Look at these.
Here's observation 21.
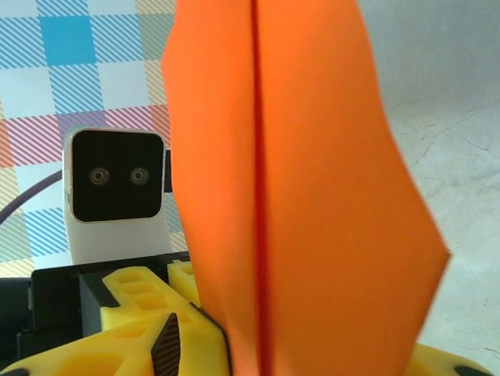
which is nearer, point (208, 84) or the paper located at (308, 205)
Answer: the paper located at (308, 205)
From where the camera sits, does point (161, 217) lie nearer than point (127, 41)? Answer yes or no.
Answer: yes
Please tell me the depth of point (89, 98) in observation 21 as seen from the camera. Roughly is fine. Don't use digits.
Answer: six hundred forty-nine millimetres
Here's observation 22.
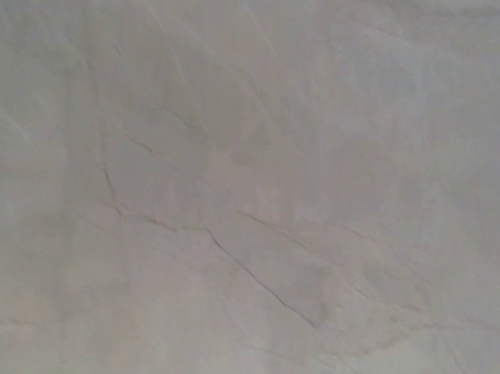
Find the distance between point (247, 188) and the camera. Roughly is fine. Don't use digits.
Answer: two hundred fourteen millimetres
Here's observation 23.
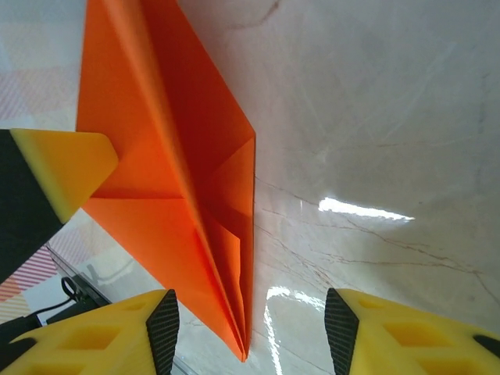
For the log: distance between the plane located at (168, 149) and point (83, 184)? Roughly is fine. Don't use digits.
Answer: thirty-five millimetres
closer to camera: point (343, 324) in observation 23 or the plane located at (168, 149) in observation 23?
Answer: point (343, 324) in observation 23
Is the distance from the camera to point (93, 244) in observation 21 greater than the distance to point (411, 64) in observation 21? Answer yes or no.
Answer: no
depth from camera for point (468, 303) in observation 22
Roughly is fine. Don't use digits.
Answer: two hundred fifty millimetres
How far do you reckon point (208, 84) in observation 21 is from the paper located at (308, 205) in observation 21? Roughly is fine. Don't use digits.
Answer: forty-six millimetres
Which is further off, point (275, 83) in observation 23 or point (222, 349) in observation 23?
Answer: point (222, 349) in observation 23
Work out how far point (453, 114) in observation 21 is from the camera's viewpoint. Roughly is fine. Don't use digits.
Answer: two hundred thirty-six millimetres
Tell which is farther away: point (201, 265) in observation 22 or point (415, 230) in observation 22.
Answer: point (415, 230) in observation 22
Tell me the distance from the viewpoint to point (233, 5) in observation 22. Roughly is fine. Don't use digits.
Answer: two hundred nineteen millimetres
